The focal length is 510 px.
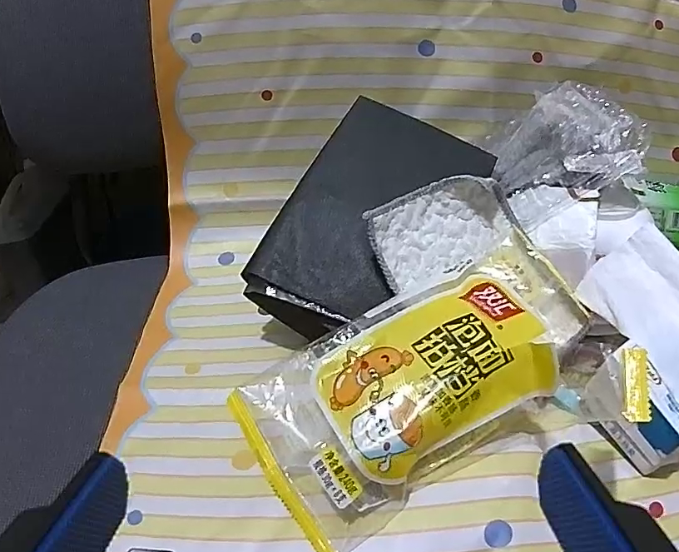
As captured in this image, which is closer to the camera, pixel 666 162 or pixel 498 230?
pixel 498 230

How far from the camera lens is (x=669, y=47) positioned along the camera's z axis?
0.380 m

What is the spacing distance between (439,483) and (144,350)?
0.234 meters

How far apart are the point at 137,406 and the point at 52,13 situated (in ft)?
1.169

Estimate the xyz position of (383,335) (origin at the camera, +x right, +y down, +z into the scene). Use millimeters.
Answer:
(23, 32, 270)

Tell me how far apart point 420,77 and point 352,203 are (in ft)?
0.512

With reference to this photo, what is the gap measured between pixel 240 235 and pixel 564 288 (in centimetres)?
28.7

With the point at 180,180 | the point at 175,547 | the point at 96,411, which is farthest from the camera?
the point at 180,180

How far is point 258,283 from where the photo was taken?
1.070ft

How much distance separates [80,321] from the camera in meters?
0.390

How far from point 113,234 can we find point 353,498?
38.4cm

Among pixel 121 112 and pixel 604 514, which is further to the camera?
pixel 121 112

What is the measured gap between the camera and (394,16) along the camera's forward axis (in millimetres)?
393

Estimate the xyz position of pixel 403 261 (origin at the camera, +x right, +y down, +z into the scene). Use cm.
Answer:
(3.8, -0.9, 30.9)

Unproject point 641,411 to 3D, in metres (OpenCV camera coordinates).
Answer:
(0.128, 0.054, 0.183)

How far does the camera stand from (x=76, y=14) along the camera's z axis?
1.229 feet

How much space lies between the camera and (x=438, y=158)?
354 mm

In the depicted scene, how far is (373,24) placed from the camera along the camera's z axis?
396mm

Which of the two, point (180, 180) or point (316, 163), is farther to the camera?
point (180, 180)

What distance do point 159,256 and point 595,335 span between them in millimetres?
389

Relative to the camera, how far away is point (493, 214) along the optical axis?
1.064 ft

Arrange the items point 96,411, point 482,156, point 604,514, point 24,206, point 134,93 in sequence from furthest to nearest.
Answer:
1. point 24,206
2. point 134,93
3. point 482,156
4. point 96,411
5. point 604,514

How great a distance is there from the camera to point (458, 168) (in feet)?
1.145
